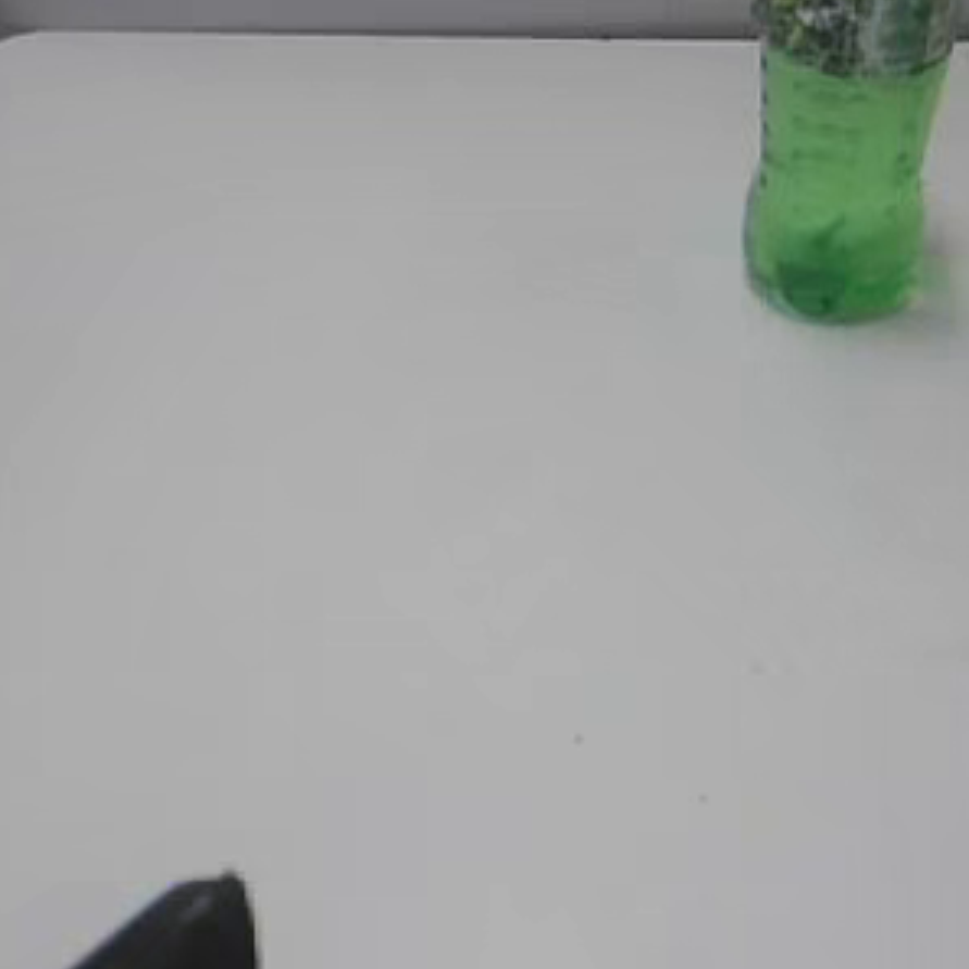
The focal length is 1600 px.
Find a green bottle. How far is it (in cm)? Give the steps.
Pixel: (840, 83)
Opposite edges: (761, 60), (945, 86)
Apparent span = sqrt((945 - 761)**2 + (86 - 60)**2) = 186 px
Actual span ~ 6.1 cm
Distance = focal length * actual span / apparent span = 1600 * 6.1 / 186 = 52.5 cm
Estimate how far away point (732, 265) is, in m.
0.609
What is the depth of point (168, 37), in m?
0.722
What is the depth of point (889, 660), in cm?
47.5
